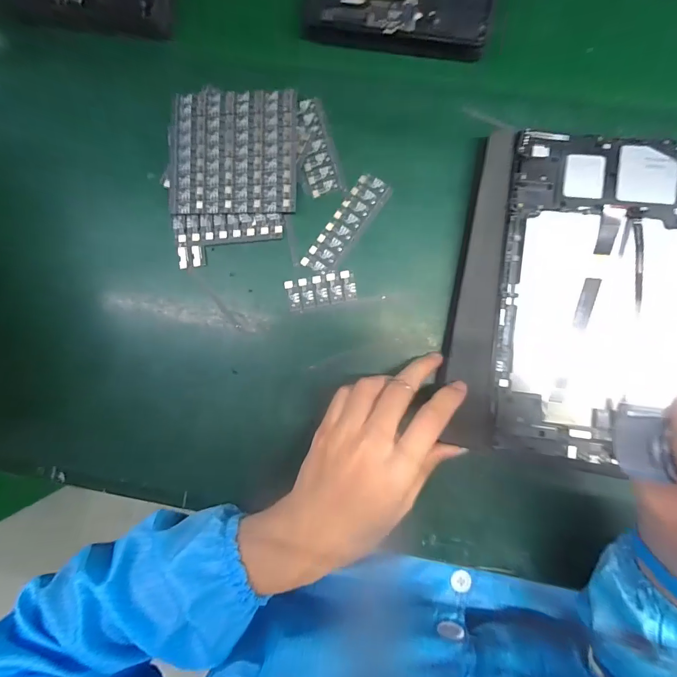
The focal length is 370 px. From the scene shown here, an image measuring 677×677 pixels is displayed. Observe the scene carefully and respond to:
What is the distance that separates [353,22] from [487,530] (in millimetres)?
433

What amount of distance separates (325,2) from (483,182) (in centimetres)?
20.2

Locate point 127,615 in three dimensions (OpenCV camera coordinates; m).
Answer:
(-0.154, 0.202, 0.273)

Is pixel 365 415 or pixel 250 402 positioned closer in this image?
pixel 365 415

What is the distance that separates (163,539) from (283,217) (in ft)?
0.888

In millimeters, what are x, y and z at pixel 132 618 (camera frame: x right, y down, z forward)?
(-150, 204, 273)

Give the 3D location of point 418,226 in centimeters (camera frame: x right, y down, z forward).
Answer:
(6.6, -9.3, 31.1)

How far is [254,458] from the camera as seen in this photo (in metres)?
0.320

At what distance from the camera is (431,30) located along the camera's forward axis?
0.997 feet

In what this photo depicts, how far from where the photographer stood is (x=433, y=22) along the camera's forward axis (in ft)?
0.995

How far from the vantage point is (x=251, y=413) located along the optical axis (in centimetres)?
32.3

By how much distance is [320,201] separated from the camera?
32.3 cm

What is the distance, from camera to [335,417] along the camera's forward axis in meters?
0.278

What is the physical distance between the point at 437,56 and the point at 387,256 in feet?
0.561

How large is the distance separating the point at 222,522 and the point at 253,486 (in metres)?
0.041

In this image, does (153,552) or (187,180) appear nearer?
(153,552)

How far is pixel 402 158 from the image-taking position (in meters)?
0.318

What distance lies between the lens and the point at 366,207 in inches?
12.63

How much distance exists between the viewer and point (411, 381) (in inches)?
10.85

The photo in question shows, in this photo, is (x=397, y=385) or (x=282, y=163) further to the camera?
(x=282, y=163)

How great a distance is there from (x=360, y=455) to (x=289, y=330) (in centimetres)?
12.4
